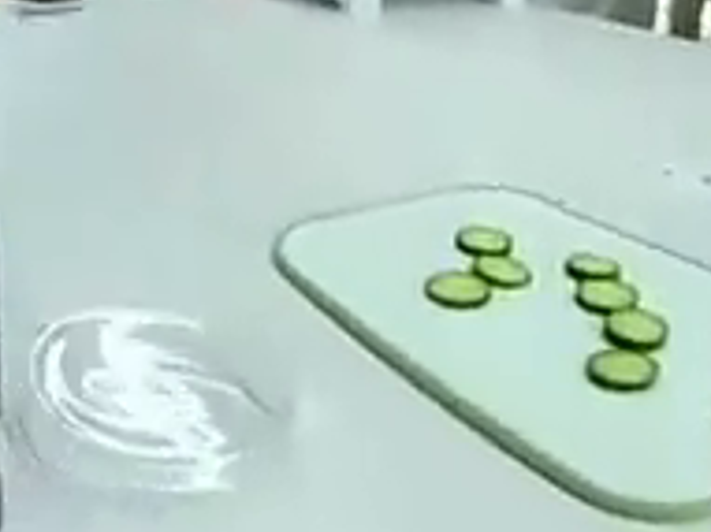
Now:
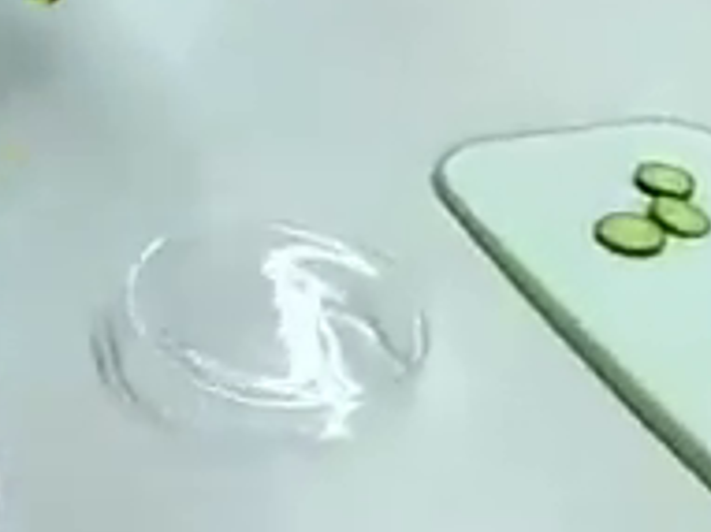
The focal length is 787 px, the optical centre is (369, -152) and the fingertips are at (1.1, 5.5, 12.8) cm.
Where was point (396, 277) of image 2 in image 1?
[254, 343]
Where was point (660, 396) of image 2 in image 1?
[524, 433]
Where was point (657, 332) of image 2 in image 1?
[500, 375]
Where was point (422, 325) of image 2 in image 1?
[288, 382]
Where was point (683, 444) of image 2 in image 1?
[564, 477]
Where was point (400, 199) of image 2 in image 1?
[243, 277]
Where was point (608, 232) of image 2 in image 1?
[438, 289]
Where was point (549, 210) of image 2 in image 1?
[382, 275]
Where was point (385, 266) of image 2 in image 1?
[234, 335]
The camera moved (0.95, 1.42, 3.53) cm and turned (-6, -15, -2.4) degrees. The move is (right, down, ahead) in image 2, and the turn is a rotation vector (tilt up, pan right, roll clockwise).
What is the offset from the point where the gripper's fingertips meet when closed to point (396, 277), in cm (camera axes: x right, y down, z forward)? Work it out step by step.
In image 1: (254, 343)
Lens distortion: too large to triangulate
Depth by eye ~ 27.6 cm
Right of the camera ~ 1.1 cm
Down from the camera ~ 16.8 cm
Offset = (right, down, depth) - fingertips = (1.1, 16.8, 27.6) - (1.1, 5.5, 12.8) = (0.0, 11.3, 14.8) cm
Is that point where the fingertips would close? no
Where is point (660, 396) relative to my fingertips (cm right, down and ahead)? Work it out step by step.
In image 1: (524, 433)
Lens distortion: too large to triangulate
Depth by eye ~ 20.4 cm
Right of the camera ~ 9.8 cm
Down from the camera ~ 18.5 cm
Offset = (right, down, depth) - fingertips = (9.8, 18.5, 20.4) - (1.1, 5.5, 12.8) = (8.7, 13.0, 7.6) cm
Is that point where the fingertips would close? no
